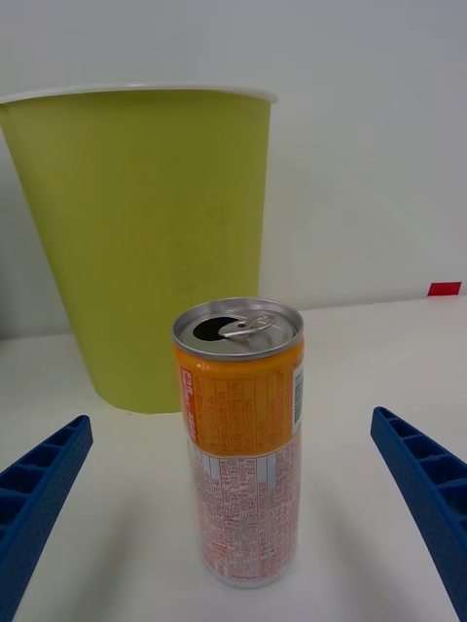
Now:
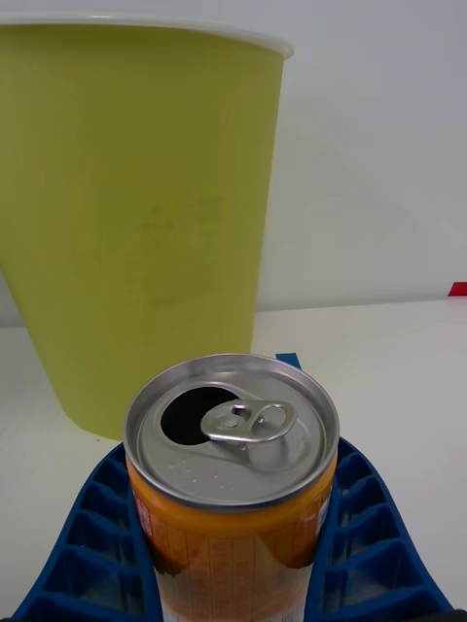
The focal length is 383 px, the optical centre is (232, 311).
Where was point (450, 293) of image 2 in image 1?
[429, 293]
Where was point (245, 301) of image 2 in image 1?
[248, 293]
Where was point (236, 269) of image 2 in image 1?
[240, 264]
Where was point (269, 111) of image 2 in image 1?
[260, 142]
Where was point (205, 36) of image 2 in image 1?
[213, 93]
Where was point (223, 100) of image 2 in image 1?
[226, 135]
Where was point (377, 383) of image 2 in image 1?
[364, 364]
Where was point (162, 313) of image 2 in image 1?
[184, 298]
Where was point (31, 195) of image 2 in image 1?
[88, 208]
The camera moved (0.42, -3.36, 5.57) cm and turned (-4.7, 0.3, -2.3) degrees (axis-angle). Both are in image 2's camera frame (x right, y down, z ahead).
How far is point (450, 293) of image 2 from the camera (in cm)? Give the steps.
Match in image 1: (429, 293)
Lens distortion: small
Without the rotation = (429, 293) rotated by (4.7, -0.3, 2.3) degrees = (429, 269)
Disparity in y = 269 − 293 = -24 px
Pixels from centre = 269 − 311 = -42 px
Depth = (focal length × move down − pixels from centre × move ahead) ÷ disparity = (383 × (-3.36) − (-42) × 5.57) ÷ (-24) = (-1286.88 − (-233.94)) ÷ (-24) = -1052.94 ÷ (-24) = 43.9 cm
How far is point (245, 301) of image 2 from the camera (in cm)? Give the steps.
Match in image 1: (248, 293)
Lens distortion: small
Without the rotation = (248, 293) rotated by (4.7, -0.3, 2.3) degrees = (247, 262)
Disparity in y = 262 − 301 = -39 px
Pixels from centre = 262 − 311 = -49 px
Depth = (focal length × move down − pixels from centre × move ahead) ÷ disparity = (383 × (-3.36) − (-49) × 5.57) ÷ (-39) = (-1286.88 − (-272.93)) ÷ (-39) = -1013.95 ÷ (-39) = 26.0 cm
